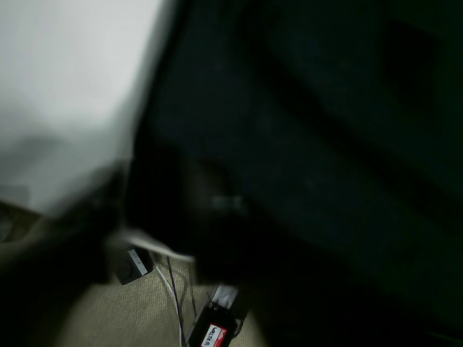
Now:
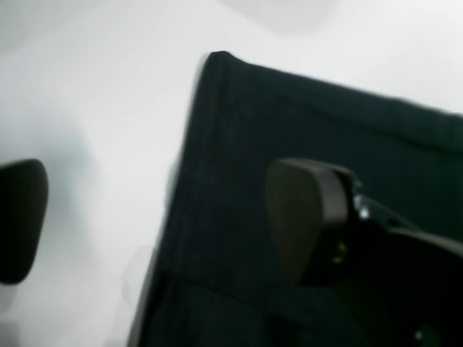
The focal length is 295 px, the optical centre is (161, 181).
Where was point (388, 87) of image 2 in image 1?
out of view
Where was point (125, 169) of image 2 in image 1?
out of view
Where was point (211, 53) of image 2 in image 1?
out of view
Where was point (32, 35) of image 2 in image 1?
out of view
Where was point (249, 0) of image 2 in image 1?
out of view
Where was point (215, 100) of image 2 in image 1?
out of view
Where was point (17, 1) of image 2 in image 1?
out of view
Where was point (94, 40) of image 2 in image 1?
out of view
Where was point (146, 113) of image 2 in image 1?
out of view
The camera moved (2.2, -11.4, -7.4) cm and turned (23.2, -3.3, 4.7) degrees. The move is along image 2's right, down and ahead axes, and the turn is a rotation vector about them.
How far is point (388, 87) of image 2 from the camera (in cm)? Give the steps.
In image 1: out of view, so can't triangulate
Estimated depth: about 25.1 cm
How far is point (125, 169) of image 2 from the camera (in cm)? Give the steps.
In image 1: out of view, so can't triangulate
Estimated depth: about 24.5 cm
